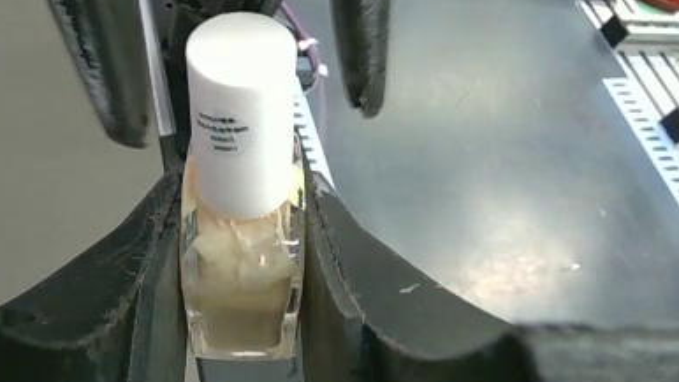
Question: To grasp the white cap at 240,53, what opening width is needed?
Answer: 15 mm

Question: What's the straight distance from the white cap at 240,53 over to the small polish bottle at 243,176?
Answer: 20 mm

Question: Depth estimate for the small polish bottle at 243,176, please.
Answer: 103 mm

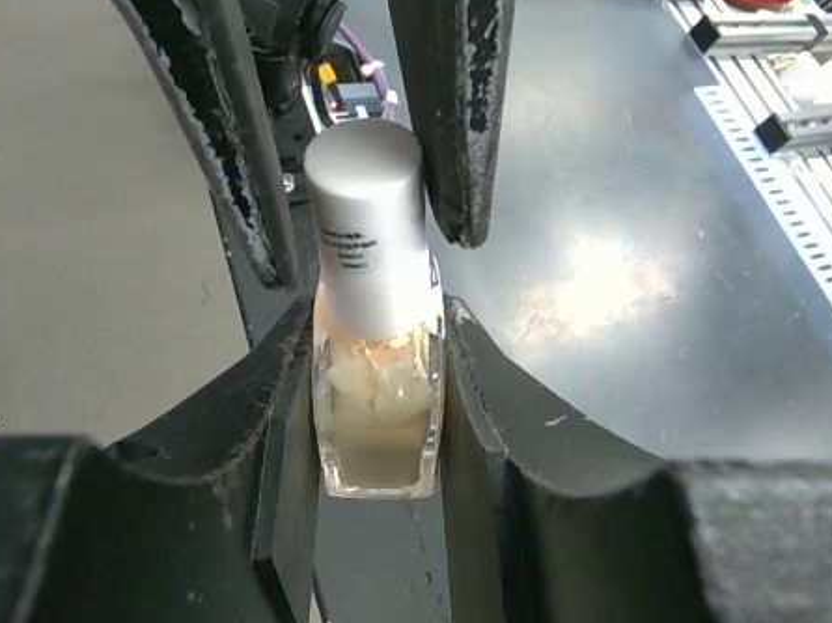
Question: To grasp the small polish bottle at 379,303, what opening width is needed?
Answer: 20 mm

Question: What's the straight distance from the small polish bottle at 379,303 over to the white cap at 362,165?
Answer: 22 mm

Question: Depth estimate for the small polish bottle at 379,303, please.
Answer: 103 mm

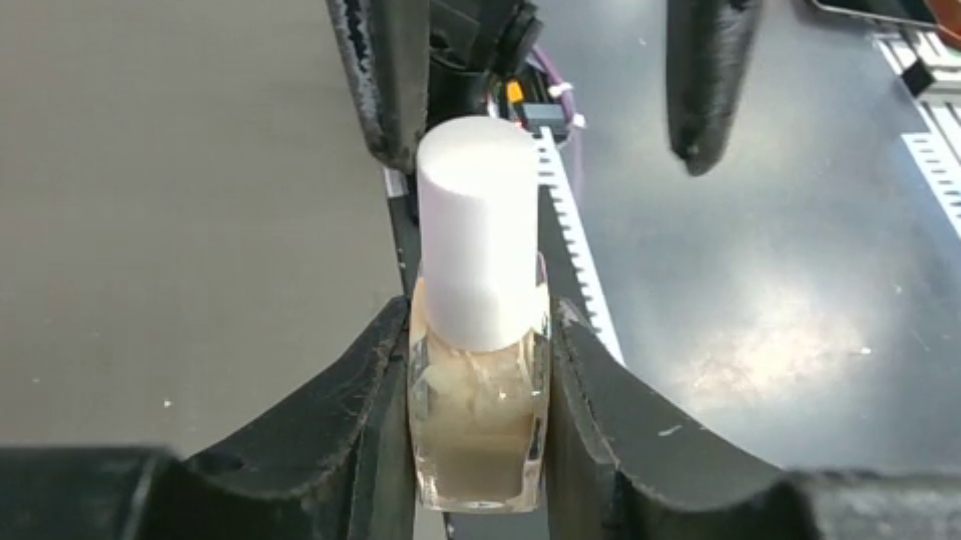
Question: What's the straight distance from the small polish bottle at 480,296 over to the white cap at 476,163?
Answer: 19 mm

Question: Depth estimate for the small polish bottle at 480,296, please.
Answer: 102 mm

